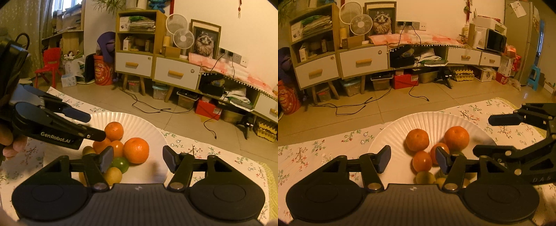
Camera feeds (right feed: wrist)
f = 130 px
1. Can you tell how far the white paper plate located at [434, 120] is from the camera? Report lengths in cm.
Approx. 24.3 cm.
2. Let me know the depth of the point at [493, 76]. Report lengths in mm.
Approx. 1442 mm.
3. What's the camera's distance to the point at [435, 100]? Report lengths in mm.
Approx. 989 mm.
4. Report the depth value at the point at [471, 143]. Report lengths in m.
Approx. 0.212 m.
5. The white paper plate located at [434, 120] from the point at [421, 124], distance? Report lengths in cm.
Approx. 2.7 cm.
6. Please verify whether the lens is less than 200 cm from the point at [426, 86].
Yes.
